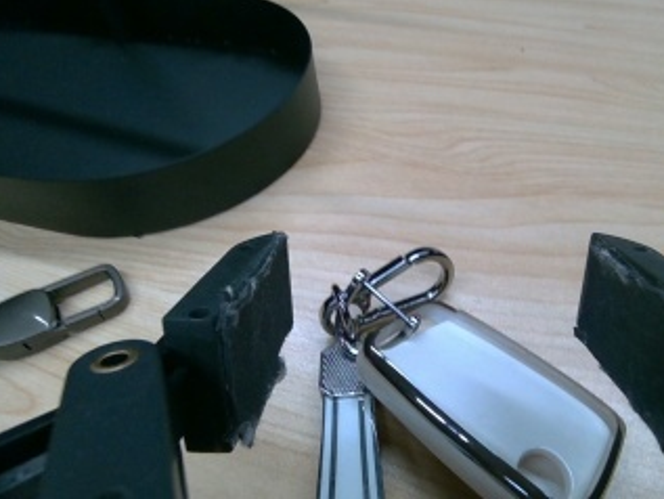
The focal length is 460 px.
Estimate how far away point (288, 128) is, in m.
0.19
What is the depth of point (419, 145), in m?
0.21
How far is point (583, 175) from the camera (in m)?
0.20
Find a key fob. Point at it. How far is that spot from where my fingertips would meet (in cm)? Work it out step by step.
Where the fingertips would meet: pixel (435, 273), depth ≈ 11.2 cm
Key fob: pixel (522, 430), depth ≈ 10.6 cm
Ahead = object depth − fingertip depth = 10.6 − 11.2 = -0.6 cm
Right of the fingertips ≈ 2.0 cm
Down from the fingertips ≈ 3.6 cm
Distance = √(ahead² + right² + down²) = √((-0.6)² + 2.0² + 3.6²) = 4.2 cm
